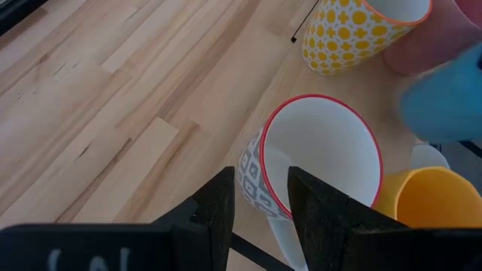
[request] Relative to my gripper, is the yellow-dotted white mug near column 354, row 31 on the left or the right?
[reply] right
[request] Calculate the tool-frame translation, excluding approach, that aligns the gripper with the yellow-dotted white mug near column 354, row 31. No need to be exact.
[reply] 9 cm right, 7 cm up
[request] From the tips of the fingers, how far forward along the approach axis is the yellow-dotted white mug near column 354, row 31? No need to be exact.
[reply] 15 cm
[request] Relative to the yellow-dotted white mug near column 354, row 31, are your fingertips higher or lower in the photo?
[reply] lower
